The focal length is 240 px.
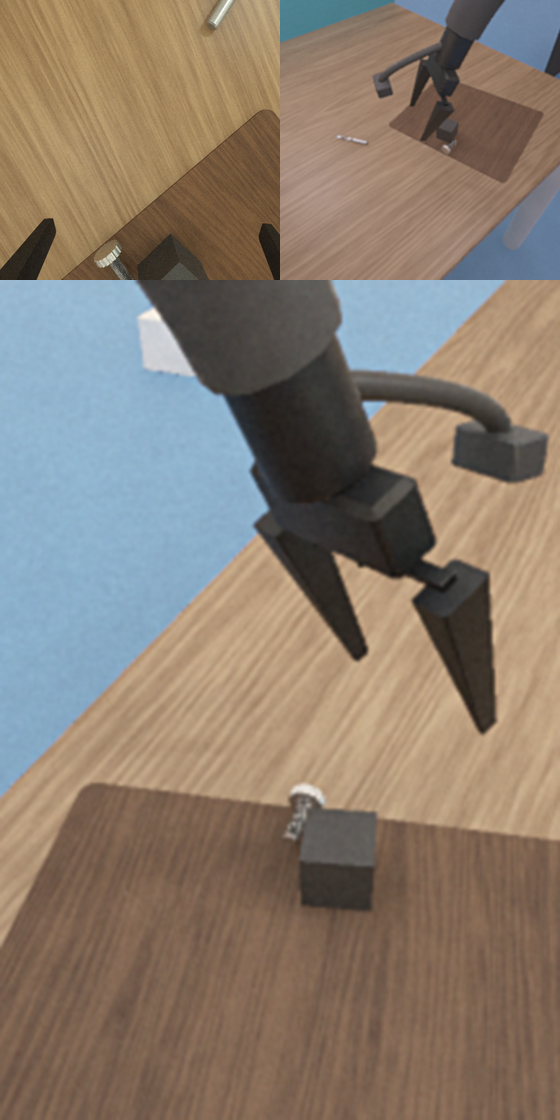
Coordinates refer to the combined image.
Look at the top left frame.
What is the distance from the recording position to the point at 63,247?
22.5cm

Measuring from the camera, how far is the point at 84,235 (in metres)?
0.224

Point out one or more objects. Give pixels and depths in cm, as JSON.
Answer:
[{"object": "bolt", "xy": [111, 258], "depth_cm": 20.1}, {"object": "block", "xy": [171, 263], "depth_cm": 18.9}]

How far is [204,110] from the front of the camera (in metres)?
0.214

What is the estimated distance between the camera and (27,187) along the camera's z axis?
0.217 metres

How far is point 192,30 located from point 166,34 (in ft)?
0.076

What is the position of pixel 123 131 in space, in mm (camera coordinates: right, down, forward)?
(-14, -7, 214)

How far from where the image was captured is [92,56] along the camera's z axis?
0.205 metres

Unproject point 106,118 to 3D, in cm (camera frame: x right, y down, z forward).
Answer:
(-2.8, -1.9, 21.2)

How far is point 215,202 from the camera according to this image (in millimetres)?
222

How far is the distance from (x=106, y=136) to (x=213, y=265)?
15.9cm

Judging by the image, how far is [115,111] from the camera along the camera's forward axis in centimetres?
21.1

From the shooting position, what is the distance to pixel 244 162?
0.218 meters

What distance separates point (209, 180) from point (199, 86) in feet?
0.280

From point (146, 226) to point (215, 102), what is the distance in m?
0.128
